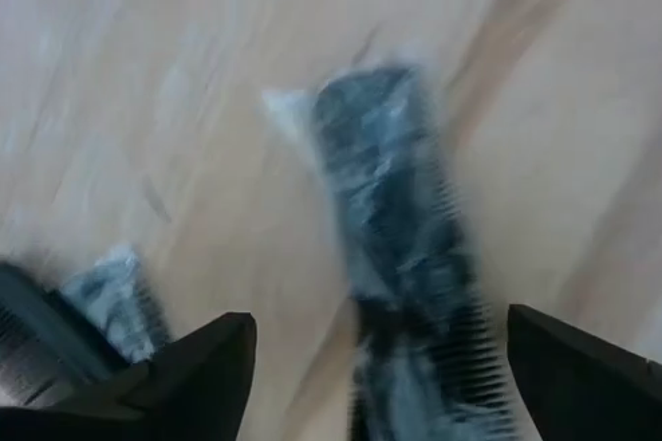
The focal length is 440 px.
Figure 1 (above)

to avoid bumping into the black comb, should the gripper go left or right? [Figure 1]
right
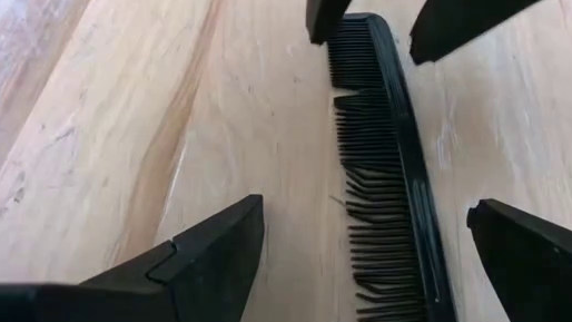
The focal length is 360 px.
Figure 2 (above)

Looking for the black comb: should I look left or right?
right
